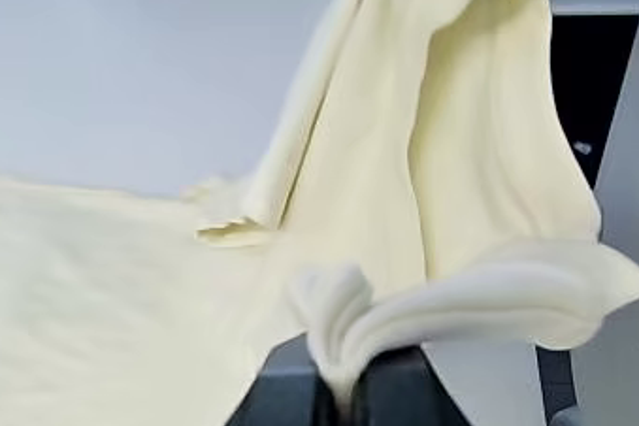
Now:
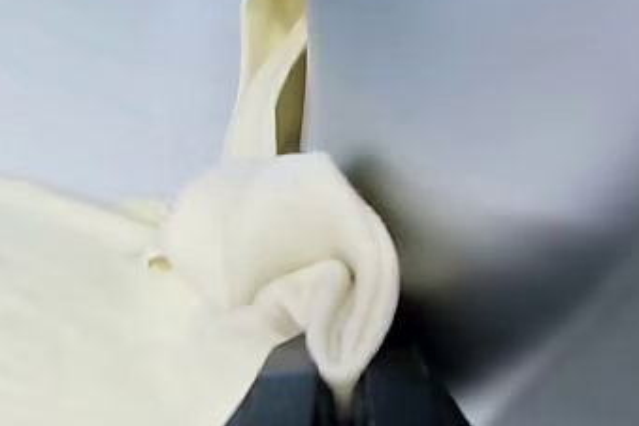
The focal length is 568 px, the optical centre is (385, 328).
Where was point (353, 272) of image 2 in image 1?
moved
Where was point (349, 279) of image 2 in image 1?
moved
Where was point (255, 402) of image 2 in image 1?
on the gripper
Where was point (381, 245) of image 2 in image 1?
moved
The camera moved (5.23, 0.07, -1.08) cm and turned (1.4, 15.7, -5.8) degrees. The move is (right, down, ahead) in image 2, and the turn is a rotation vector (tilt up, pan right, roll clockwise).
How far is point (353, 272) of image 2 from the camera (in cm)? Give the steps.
Match in image 1: it moved, so can't triangulate
Depth: about 8.1 cm
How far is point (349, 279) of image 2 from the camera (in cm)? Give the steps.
Match in image 1: it moved, so can't triangulate
Depth: about 8.2 cm
